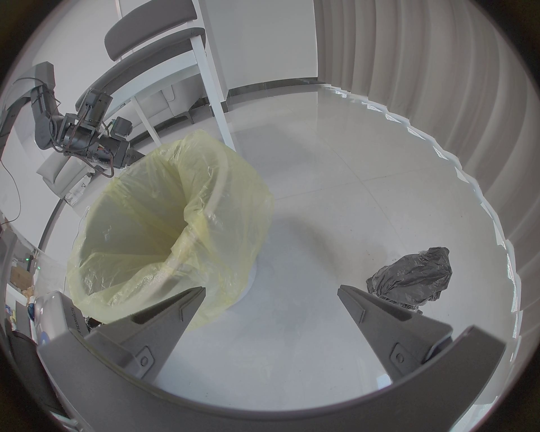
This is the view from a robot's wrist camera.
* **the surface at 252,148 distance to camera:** 0.588 m.
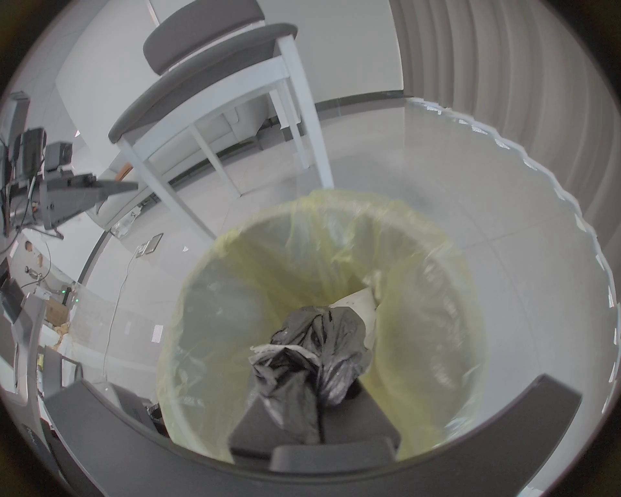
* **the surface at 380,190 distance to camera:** 0.419 m.
